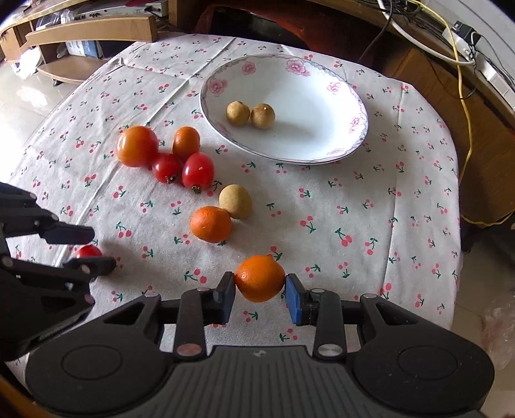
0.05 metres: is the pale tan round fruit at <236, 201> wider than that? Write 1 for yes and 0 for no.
0
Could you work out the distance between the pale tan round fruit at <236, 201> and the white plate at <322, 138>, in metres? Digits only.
0.126
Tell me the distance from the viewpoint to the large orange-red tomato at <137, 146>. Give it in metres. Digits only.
0.190
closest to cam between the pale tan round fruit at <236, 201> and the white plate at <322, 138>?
pale tan round fruit
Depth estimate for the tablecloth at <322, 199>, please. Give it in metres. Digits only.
0.227
